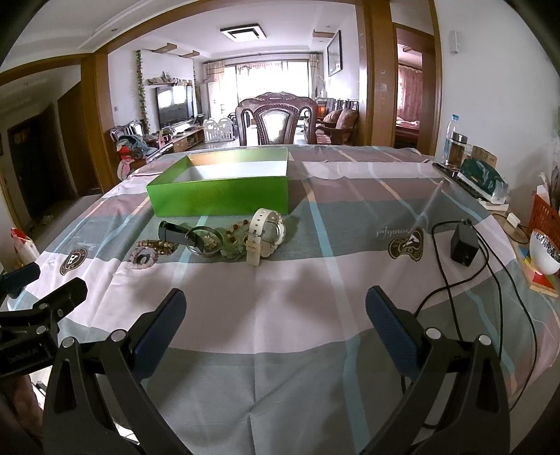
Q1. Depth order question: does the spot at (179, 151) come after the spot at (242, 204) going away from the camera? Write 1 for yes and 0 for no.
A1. 1

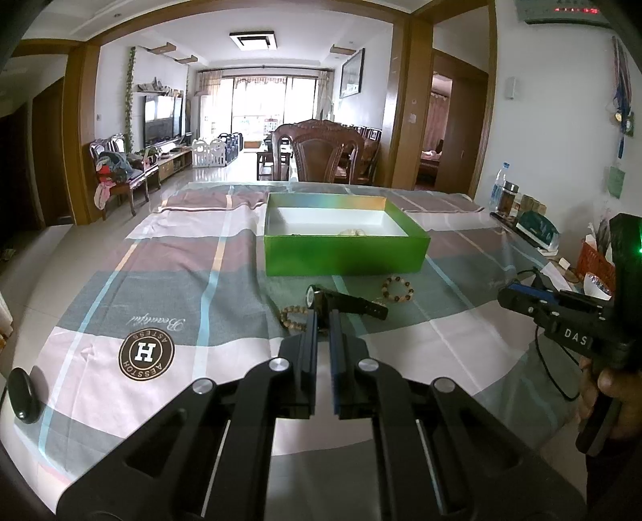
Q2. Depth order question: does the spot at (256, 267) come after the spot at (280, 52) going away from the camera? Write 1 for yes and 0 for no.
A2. 0

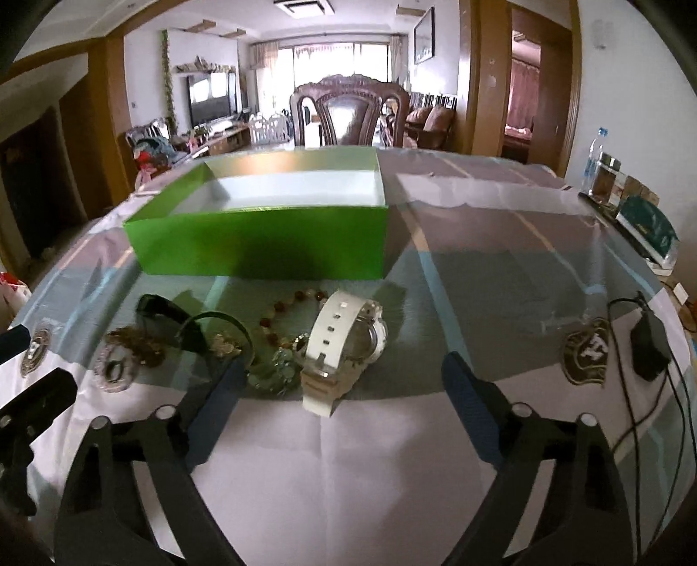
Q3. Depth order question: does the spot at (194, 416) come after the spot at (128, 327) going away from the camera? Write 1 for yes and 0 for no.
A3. 0

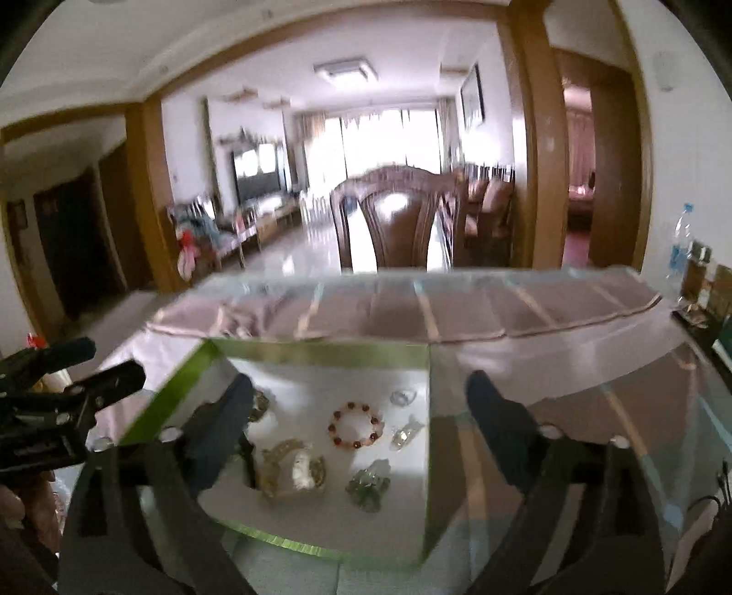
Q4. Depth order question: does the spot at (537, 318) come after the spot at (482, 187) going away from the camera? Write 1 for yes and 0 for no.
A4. 0

